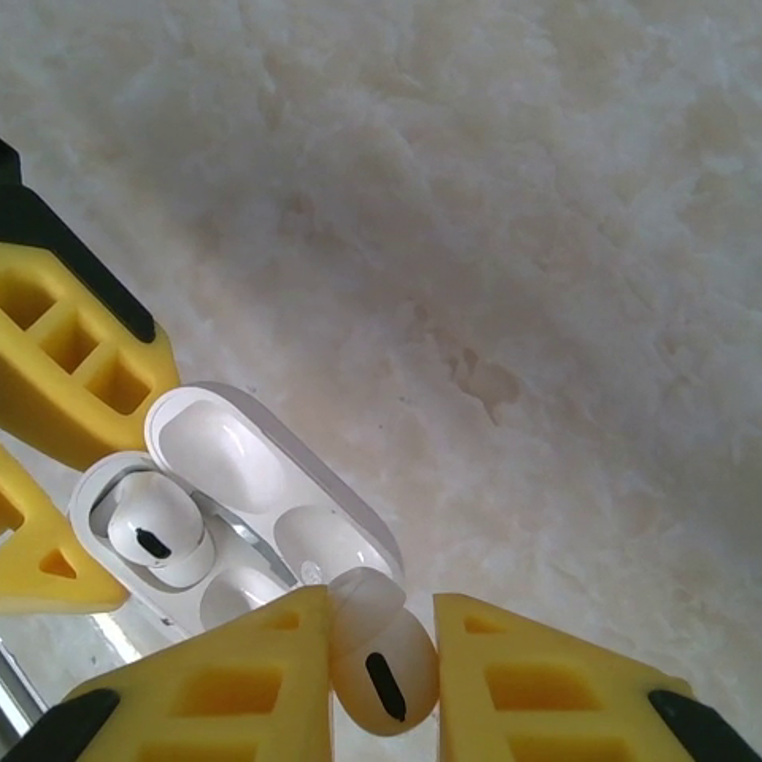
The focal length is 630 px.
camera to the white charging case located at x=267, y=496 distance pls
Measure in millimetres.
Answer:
Roughly 117 millimetres.
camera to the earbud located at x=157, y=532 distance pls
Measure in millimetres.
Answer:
Roughly 107 millimetres.
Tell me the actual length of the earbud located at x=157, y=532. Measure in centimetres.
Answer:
2 centimetres or so.
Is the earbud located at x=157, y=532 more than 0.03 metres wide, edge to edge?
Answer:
No.
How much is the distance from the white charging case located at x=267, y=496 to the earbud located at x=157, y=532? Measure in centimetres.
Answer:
About 2 centimetres apart.
